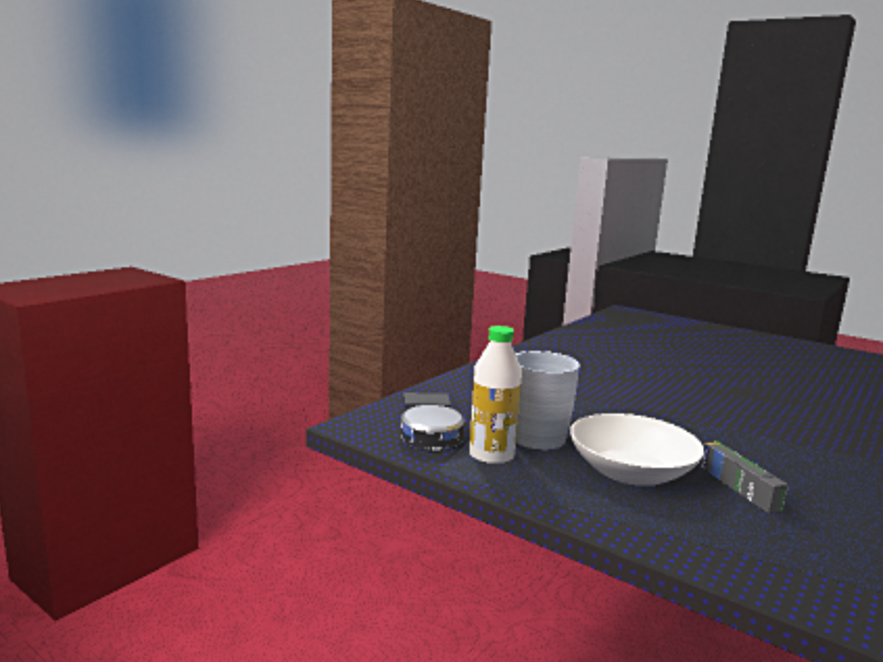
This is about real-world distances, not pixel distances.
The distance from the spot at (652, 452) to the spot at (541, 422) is 15.3 cm.
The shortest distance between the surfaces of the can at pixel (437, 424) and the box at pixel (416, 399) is 5.7 cm.
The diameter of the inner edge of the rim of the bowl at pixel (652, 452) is 15.7 cm.
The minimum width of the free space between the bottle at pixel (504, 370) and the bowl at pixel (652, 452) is 6.8 cm.
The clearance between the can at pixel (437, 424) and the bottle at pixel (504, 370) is 1.3 cm.
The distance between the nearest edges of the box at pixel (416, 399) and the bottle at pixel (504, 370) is 11.4 cm.
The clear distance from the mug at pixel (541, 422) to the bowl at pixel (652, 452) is 1.2 cm.
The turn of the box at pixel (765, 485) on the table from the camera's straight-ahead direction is 19 deg.
